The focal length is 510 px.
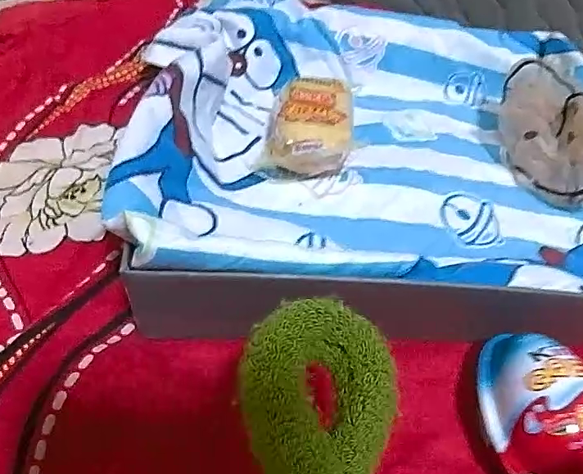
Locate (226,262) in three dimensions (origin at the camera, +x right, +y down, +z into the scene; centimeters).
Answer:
(-2.1, 0.8, 16.6)

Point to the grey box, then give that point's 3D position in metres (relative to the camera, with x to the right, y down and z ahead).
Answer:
[413, 305], at (0.045, 0.025, 0.185)

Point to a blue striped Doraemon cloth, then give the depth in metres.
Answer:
(397, 194), 0.262 metres

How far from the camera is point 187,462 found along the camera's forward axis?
152 millimetres

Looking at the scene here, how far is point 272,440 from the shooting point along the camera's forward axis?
0.356 ft

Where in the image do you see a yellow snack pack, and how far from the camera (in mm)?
[310,125], 255 mm

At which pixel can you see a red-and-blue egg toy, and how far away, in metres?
(548,416), 0.146 metres

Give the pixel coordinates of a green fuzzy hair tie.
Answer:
(319, 383)

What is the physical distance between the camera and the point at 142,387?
0.553ft

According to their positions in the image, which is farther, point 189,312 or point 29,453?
point 189,312

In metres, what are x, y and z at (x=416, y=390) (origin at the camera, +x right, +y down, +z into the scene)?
(0.048, 0.057, 0.181)

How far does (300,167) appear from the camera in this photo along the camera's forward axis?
25.1 centimetres

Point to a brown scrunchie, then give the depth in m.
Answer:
(561, 130), 0.282 m

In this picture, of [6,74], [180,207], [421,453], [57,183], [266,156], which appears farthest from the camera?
[6,74]

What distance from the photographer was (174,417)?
6.43 inches

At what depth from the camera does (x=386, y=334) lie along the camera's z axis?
195mm

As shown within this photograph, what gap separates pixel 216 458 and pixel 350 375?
6.3 cm

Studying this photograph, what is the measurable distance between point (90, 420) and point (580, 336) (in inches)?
8.23

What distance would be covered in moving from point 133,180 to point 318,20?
0.685 ft

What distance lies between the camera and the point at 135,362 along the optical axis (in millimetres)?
176

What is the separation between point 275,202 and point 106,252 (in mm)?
86

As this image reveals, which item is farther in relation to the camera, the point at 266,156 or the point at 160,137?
the point at 266,156

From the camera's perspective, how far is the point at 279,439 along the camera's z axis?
0.108 metres
